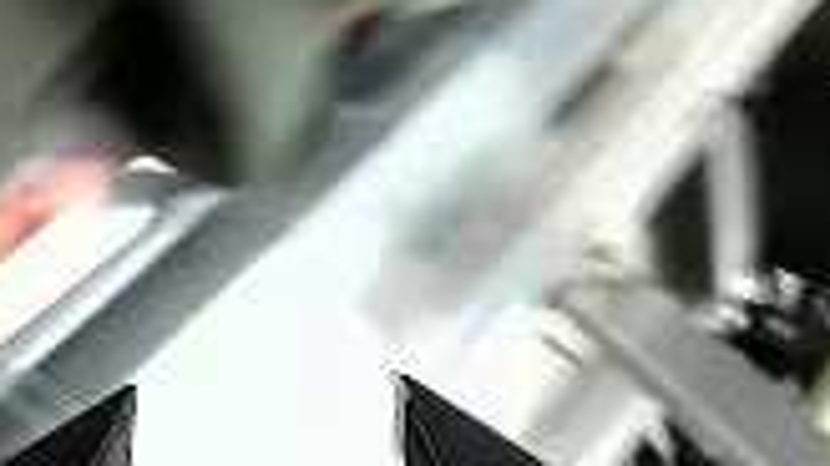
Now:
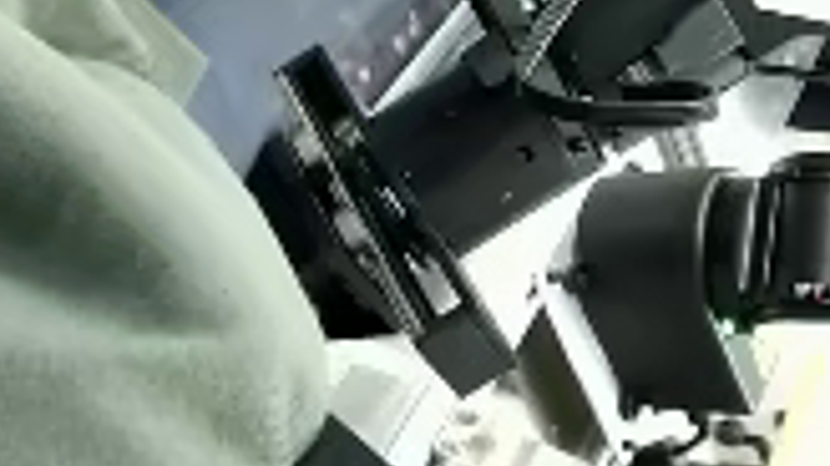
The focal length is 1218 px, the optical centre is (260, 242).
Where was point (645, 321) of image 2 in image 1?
[826, 181]
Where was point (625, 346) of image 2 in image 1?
[785, 198]
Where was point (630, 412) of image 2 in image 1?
[755, 266]
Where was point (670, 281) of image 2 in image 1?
out of view
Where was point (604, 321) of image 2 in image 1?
[774, 164]
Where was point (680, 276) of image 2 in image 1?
out of view
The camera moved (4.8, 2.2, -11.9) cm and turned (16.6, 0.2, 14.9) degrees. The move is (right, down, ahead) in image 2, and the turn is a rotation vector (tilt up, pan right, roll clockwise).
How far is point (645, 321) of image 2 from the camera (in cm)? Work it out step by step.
Same point in image 1: (826, 181)
Lens distortion: small
Corrected for the turn = (826, 181) rotated by (-16.6, -0.2, -14.9) degrees = (838, 388)
Disparity in x = 838 - 645 = 193 px
Pixels from centre = 838 - 260 = 578 px
Depth = (focal length · move right - pixels from centre · move ahead) / disparity = (1218 · 4.8 - 578 · (-11.9)) / 193 = (5846.4 - (-6878.2)) / 193 = 12724.6 / 193 = 65.9 cm
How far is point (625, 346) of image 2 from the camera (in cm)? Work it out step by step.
Same point in image 1: (785, 198)
Lens distortion: small
Corrected for the turn = (785, 198) rotated by (-16.6, -0.2, -14.9) degrees = (805, 415)
Disparity in x = 805 - 625 = 180 px
Pixels from centre = 805 - 260 = 545 px
Depth = (focal length · move right - pixels from centre · move ahead) / disparity = (1218 · 4.8 - 545 · (-11.9)) / 180 = (5846.4 - (-6485.5)) / 180 = 12331.9 / 180 = 68.5 cm
